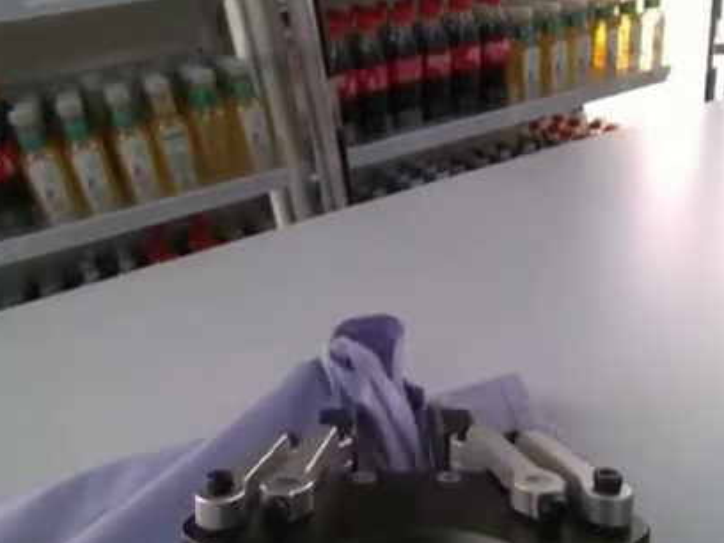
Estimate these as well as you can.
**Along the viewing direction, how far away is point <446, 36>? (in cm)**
Around 118.4 centimetres

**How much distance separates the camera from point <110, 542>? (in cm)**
Around 24.7 centimetres

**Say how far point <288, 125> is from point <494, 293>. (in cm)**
Around 73.7 centimetres

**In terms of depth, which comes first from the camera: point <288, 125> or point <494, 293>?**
Point <494, 293>

